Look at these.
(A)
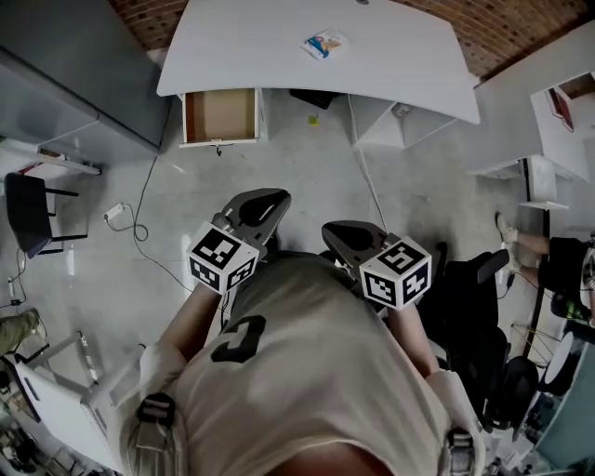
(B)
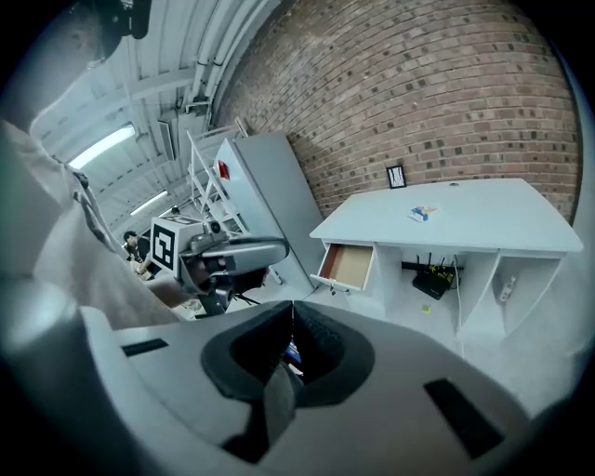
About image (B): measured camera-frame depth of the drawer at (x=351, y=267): 80 cm.
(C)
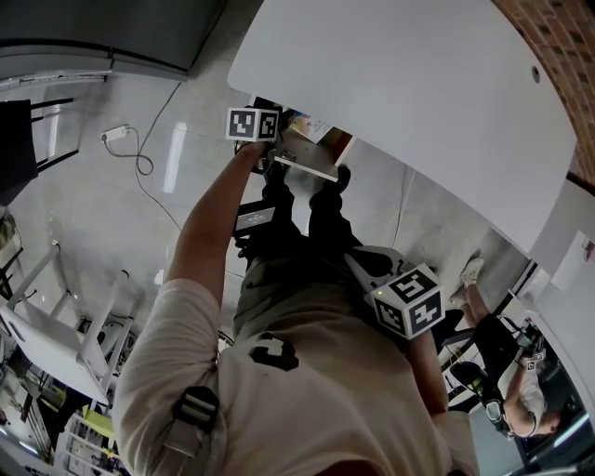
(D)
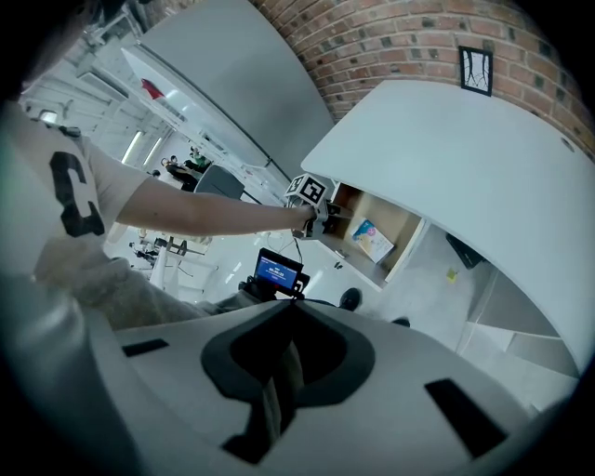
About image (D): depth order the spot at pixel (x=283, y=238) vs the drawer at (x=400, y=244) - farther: The spot at pixel (x=283, y=238).
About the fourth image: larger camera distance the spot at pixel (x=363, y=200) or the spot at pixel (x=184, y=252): The spot at pixel (x=184, y=252).
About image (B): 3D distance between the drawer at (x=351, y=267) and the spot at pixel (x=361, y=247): 14 cm.
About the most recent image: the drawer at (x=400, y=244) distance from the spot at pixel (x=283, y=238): 109 cm.
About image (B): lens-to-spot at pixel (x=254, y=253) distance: 16 cm.
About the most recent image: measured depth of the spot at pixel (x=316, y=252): 115 cm.
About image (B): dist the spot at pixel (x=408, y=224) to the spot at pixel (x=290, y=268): 107 cm.
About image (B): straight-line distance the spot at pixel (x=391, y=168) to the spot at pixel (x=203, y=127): 277 cm.
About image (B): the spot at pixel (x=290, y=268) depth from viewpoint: 135 cm.
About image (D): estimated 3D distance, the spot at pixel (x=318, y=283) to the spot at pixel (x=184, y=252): 240 cm.
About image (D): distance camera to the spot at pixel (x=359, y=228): 50 cm.
